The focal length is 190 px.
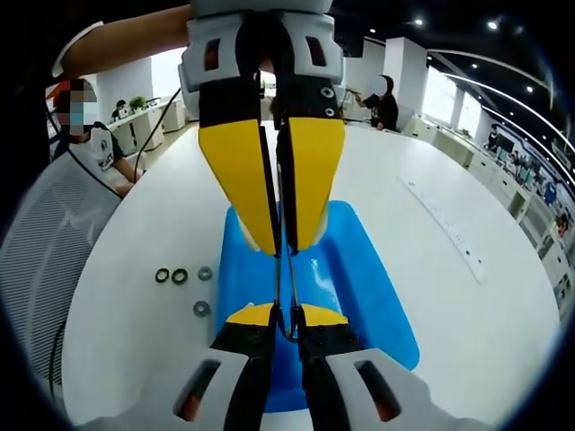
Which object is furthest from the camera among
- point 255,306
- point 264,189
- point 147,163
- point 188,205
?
point 147,163

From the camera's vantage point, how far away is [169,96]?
3.113 m

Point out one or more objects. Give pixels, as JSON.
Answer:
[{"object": "mesh chair", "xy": [54, 242]}]

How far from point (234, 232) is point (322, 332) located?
0.124 meters

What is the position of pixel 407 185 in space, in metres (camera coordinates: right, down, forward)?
(0.253, -0.073, 0.347)

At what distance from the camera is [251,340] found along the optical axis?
0.067 m

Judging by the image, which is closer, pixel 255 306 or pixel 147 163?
pixel 255 306

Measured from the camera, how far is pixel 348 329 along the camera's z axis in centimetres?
7.4

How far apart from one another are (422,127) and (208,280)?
11.622ft

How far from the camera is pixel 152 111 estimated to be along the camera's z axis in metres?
2.218

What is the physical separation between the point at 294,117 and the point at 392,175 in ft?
1.286

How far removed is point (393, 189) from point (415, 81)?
174.64 inches

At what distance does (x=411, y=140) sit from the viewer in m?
0.708

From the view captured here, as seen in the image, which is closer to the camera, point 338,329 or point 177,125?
point 338,329

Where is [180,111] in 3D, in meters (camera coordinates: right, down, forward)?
(-2.366, -2.331, 3.129)

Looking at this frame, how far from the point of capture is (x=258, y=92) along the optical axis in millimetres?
59

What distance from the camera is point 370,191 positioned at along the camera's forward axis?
0.312m

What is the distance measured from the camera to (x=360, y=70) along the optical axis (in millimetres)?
2983
